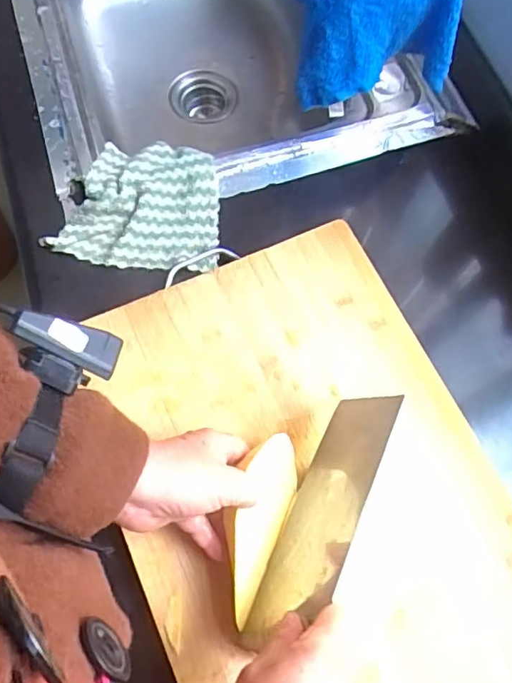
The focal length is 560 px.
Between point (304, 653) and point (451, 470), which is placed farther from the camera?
point (451, 470)

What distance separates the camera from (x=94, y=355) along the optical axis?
354 millimetres

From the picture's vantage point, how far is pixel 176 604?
1.482 feet

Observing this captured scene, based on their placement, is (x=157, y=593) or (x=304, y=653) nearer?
(x=304, y=653)

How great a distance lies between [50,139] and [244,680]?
1.860ft

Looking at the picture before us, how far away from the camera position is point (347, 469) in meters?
0.436

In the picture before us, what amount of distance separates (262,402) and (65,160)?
1.143 ft

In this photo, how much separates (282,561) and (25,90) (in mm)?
592

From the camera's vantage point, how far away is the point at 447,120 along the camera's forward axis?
657 mm

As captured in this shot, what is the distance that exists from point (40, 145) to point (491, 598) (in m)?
0.638

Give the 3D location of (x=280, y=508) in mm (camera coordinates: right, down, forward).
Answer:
(19, 131, 447)

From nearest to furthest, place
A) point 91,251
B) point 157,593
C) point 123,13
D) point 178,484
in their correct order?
point 178,484 < point 157,593 < point 91,251 < point 123,13

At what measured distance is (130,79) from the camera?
1044 millimetres

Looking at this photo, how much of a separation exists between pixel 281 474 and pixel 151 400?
13.6 centimetres

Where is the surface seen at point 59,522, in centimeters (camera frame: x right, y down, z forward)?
(-11.6, 10.7, 33.0)

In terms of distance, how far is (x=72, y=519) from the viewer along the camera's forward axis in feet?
1.088

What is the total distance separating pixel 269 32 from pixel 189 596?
84.4 centimetres

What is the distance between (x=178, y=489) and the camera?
0.376 meters

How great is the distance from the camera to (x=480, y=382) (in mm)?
1029

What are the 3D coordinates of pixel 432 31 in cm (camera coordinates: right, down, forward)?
(17.3, -30.5, 55.7)

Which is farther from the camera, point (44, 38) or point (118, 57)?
point (118, 57)

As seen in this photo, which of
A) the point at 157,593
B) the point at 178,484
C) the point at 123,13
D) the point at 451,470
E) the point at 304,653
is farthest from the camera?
the point at 123,13

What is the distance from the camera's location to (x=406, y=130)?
0.656 m
